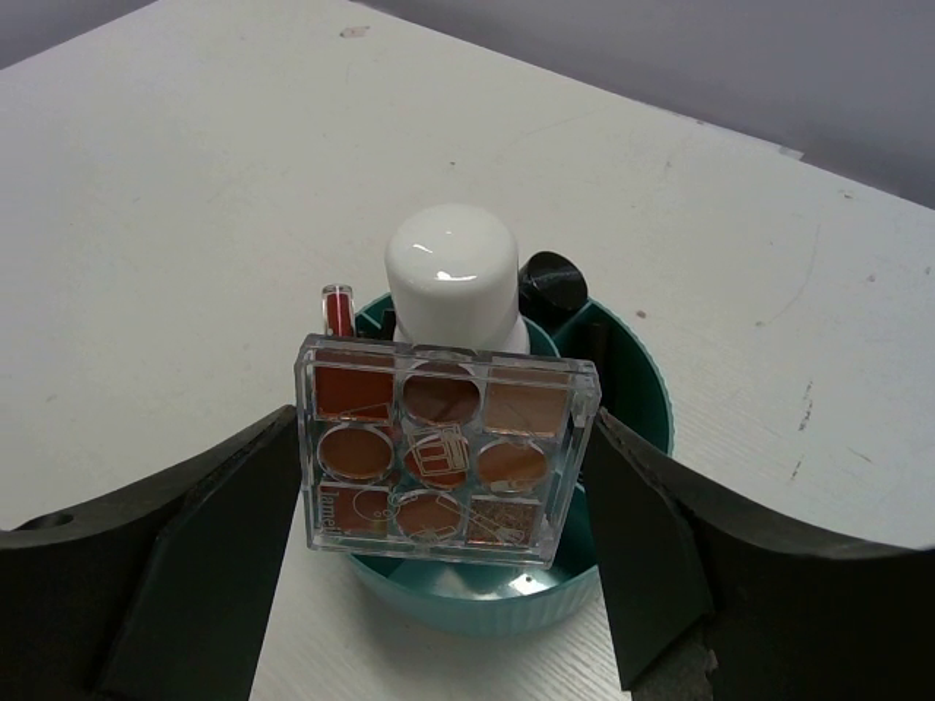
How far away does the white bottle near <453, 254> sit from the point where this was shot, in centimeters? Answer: The camera is 14.7 cm from the white bottle near <453, 254>.
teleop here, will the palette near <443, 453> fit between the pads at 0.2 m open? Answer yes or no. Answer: Yes
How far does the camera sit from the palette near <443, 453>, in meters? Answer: 0.141 m.
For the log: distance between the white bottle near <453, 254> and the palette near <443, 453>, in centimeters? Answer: roughly 5.0 cm
